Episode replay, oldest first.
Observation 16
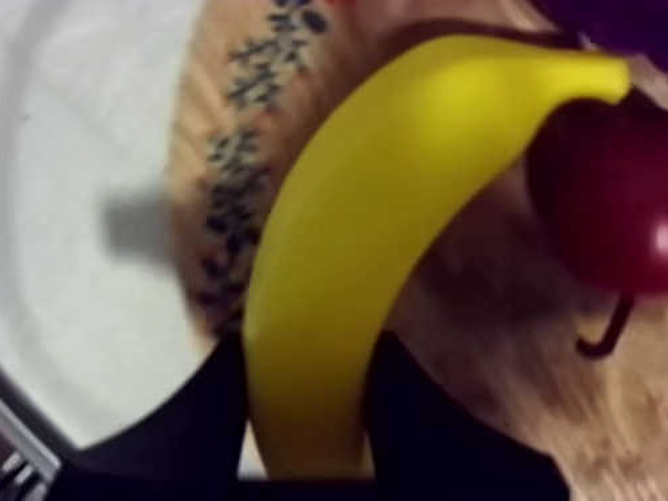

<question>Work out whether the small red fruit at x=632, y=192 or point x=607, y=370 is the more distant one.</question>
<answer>point x=607, y=370</answer>
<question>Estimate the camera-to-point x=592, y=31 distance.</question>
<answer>approximately 3.4 inches</answer>
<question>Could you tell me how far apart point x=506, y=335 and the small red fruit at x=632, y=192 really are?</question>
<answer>approximately 2.9 inches</answer>
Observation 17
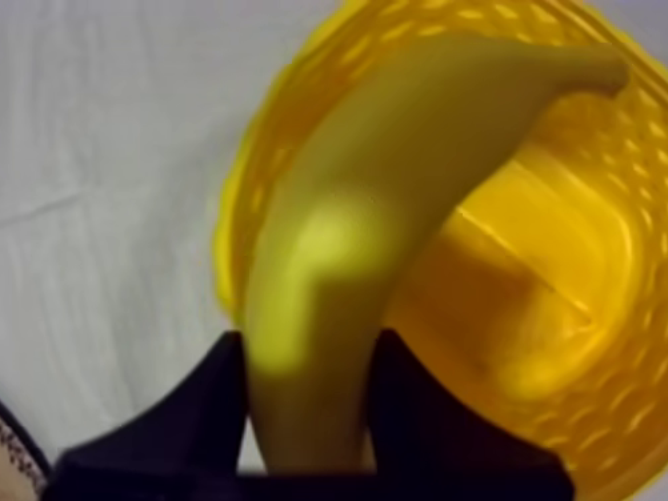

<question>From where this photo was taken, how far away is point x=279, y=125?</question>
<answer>approximately 7.4 inches</answer>
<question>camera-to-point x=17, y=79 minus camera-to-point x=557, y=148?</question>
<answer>approximately 2.0 inches</answer>
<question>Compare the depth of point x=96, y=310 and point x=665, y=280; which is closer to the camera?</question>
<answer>point x=665, y=280</answer>
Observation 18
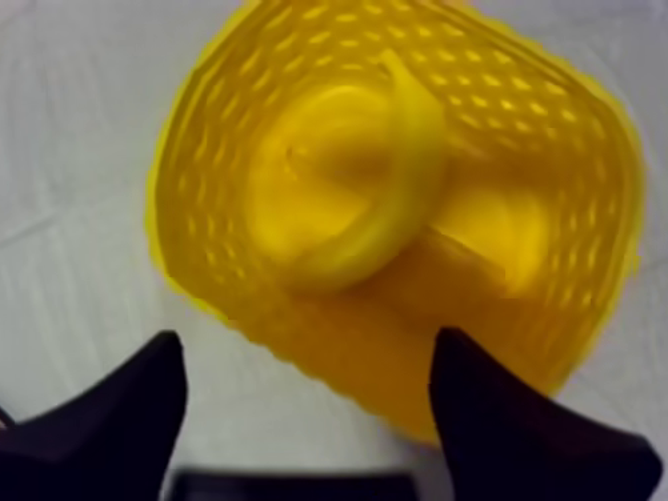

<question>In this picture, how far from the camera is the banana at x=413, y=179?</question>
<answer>approximately 12.5 inches</answer>
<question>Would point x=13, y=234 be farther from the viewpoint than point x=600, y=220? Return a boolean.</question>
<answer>true</answer>
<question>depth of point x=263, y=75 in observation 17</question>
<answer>approximately 11.3 inches</answer>
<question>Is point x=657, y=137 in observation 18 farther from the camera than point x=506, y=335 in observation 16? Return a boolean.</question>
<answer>true</answer>
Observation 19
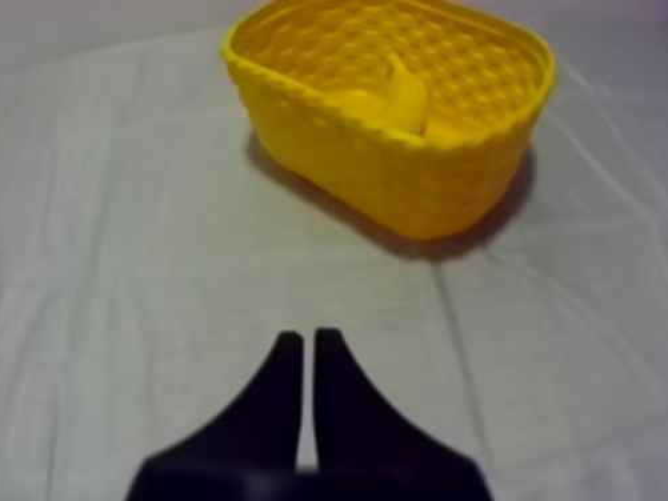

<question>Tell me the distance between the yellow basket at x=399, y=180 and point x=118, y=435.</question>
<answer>approximately 8.4 inches</answer>
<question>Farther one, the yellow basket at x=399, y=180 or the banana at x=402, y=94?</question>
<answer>the banana</answer>
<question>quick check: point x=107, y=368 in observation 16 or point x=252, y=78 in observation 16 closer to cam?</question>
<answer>point x=252, y=78 in observation 16</answer>
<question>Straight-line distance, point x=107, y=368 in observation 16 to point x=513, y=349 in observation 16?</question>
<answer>approximately 6.1 inches</answer>
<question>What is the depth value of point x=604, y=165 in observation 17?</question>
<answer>approximately 9.7 inches</answer>
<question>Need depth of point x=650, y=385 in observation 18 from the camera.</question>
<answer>approximately 11.5 inches</answer>
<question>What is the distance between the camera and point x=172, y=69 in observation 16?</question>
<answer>approximately 5.6 inches</answer>
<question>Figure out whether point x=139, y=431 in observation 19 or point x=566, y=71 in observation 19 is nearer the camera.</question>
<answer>point x=139, y=431 in observation 19</answer>
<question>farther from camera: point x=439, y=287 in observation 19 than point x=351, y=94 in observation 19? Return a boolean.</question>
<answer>false</answer>
